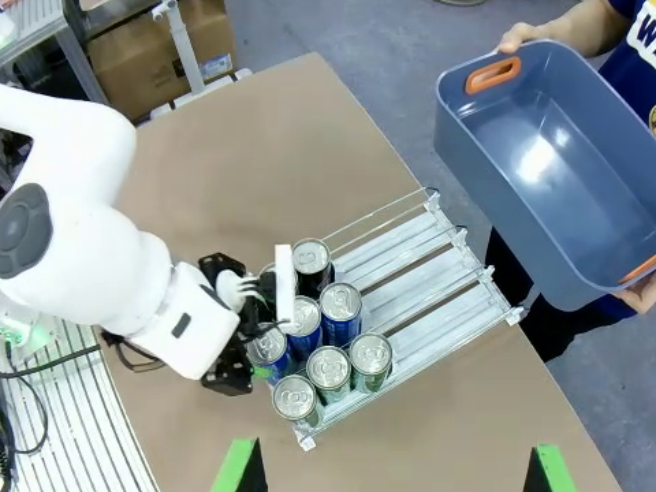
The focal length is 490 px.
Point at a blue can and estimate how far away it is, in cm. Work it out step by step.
Pixel: (340, 298)
Edges: (323, 315), (360, 315)
Apparent size = 360 - 323 = 37 px
Actual size ≈ 4.4 cm
Depth = focal length × actual size / apparent size = 490 × 4.4 / 37 = 58.3 cm
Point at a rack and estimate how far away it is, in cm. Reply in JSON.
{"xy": [432, 298], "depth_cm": 74.9}
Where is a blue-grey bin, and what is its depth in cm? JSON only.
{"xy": [562, 167], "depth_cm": 57.9}
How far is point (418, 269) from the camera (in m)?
0.763
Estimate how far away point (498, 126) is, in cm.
59.2
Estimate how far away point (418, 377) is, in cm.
71.5
